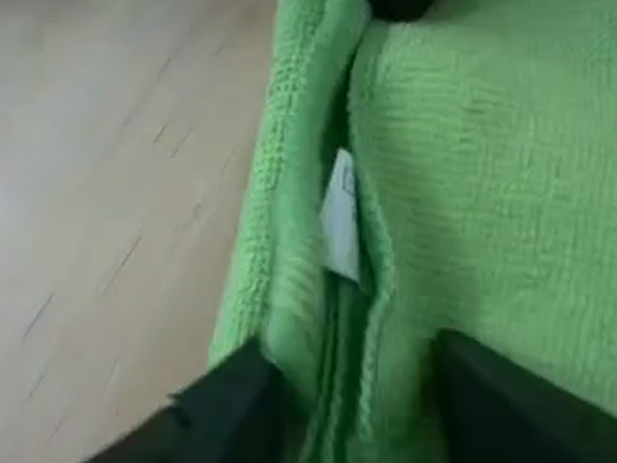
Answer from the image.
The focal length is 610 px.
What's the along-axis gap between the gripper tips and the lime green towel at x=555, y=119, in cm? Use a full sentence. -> Along the tool axis, the lime green towel at x=555, y=119 sits beyond the tool tip by 1.8 centimeters.
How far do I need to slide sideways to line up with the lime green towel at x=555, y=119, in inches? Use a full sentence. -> Lining my fingers up with the lime green towel at x=555, y=119 takes a sideways move of 1.4 inches right.
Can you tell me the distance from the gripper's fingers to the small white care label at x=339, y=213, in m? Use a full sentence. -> The gap between the jaw tips and the small white care label at x=339, y=213 is about 0.026 meters.
